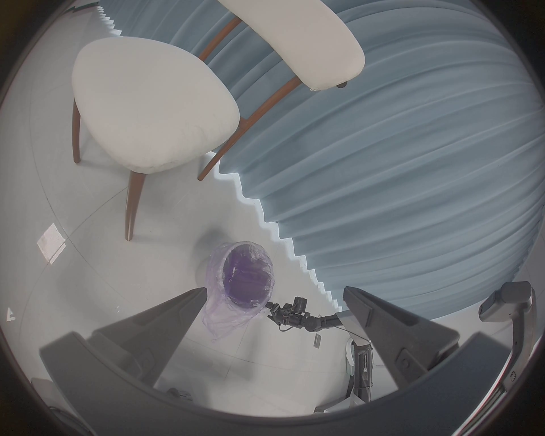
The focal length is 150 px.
Input: Has the spot at (228, 249) got more than 18 cm of space between it and the camera? Write 1 for yes and 0 for no.
Output: 1
Input: Tell me how far into the scene the spot at (203, 276) sits, measured from the camera.
Output: ~54.8 cm
Input: I'd like to know the distance between the spot at (385, 108) and the spot at (253, 89).
Output: ~50.7 cm
Input: Which object has the greater depth, the spot at (295, 204) or the spot at (213, 125)?
Output: the spot at (295, 204)
Input: Estimate how far from the lens the spot at (342, 119) is.
Output: ~48.5 cm
Input: What's the as-the-crow-flies distance from the spot at (342, 119) to the spot at (295, 204)?
Output: ~44.3 cm
Input: Tell me how far into the scene the spot at (253, 89) sits, measured from the camera.
Output: ~45.3 cm
Input: Report the point-to-point distance between the spot at (203, 276) and the spot at (213, 125).
Output: ~54.9 cm
